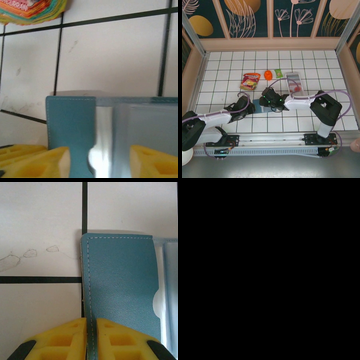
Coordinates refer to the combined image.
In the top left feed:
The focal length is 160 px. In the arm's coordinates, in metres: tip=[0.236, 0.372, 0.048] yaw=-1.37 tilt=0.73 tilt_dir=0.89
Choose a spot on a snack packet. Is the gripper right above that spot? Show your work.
Snack packet: pixel (20, 10)
Where the gripper would land: (121, 143)
Error right in the image ≈ -0.077 m
Error up in the image ≈ 0.118 m
Image right, in the arm's axes = (cos(yaw), sin(yaw)) = (cos(-1.37), sin(-1.37)) = (0.199, -0.980)
Image up, in the arm's axes = (-sin(yaw), cos(yaw)) = (0.980, 0.199)
Move = error right · image right + error up · image up = -0.077 · (0.199, -0.980) + 0.118 · (0.980, 0.199) = (0.100, 0.099) m
Target = tip + move = (0.236, 0.372) + (0.100, 0.099) = (0.336, 0.471) m
Distance to move = √(0.100² + 0.099²) = 0.141 m
Lined up (within 0.02 m)? 0.141 ≥ 0.02, so no
